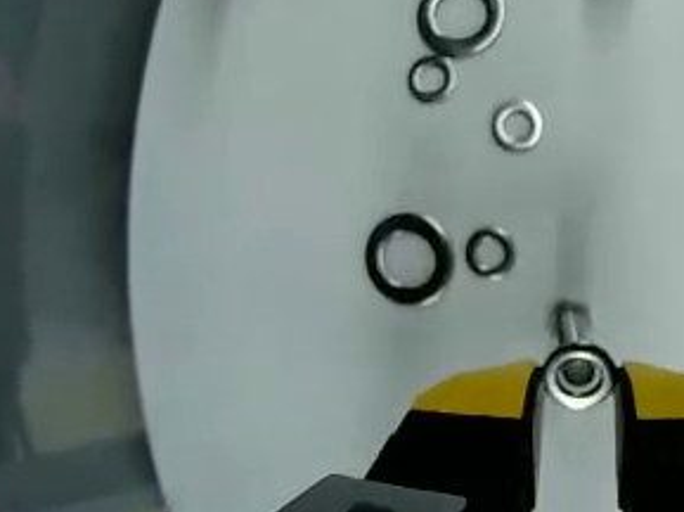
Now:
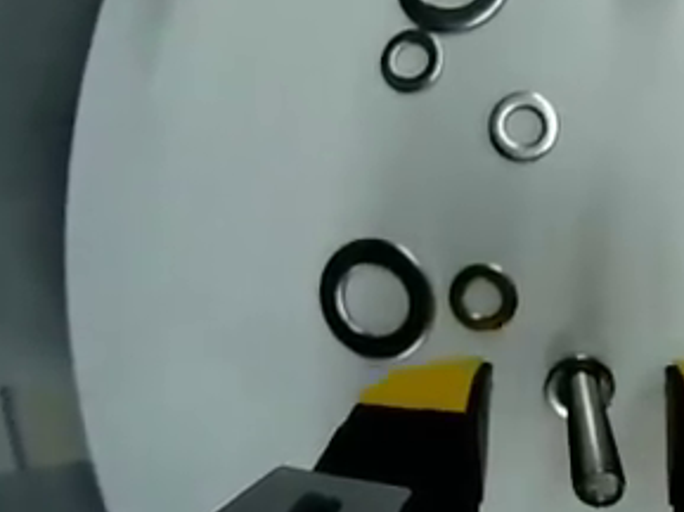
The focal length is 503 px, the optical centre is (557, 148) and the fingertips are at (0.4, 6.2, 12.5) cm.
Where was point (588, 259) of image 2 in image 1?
[569, 224]
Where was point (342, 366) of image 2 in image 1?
[381, 313]
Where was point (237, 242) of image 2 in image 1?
[292, 222]
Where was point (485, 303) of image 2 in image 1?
[491, 256]
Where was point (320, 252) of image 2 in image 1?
[364, 225]
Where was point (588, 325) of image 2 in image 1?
[571, 275]
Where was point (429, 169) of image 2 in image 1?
[446, 159]
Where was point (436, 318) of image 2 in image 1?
[455, 270]
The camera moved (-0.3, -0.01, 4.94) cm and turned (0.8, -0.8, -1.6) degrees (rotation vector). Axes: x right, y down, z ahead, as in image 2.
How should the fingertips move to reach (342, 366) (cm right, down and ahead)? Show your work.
Match in image 1: (381, 313)
Lens distortion: too large to triangulate
Depth ~ 13.2 cm
Right of the camera ~ -6.5 cm
Down from the camera ~ 6.6 cm
From the fingertips = (right, down, depth) - fingertips = (-6.5, 6.6, 13.2) - (0.4, 6.2, 12.5) = (-6.9, 0.4, 0.7) cm
Would the fingertips close on that exact spot? no
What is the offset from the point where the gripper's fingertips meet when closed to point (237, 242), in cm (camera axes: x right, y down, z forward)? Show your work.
Match in image 1: (292, 222)
Lens distortion: too large to triangulate
Depth ~ 13.7 cm
Right of the camera ~ -10.3 cm
Down from the camera ~ 3.1 cm
From the fingertips = (right, down, depth) - fingertips = (-10.3, 3.1, 13.7) - (0.4, 6.2, 12.5) = (-10.7, -3.1, 1.2) cm
Would the fingertips close on that exact spot? no
